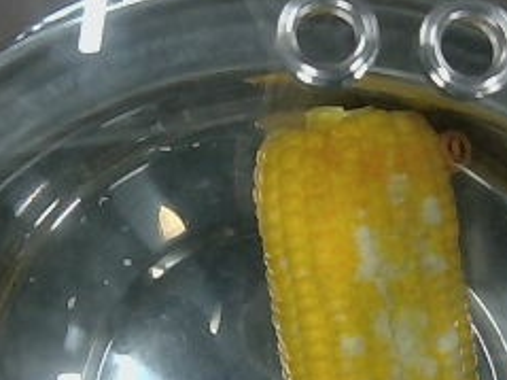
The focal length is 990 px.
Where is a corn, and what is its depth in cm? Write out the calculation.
Position in the image: (355, 198)
Endpoints: (270, 293), (461, 267)
Size in pixels = sqrt((461 - 270)^2 + (293 - 267)^2) = 193 px
Physical size: about 4.9 cm
Depth = focal length * physical size / size in pixels = 990 * 4.9 / 193 = 25.1 cm
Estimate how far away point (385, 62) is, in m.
0.20
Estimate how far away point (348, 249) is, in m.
0.24
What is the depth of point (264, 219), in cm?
25.5
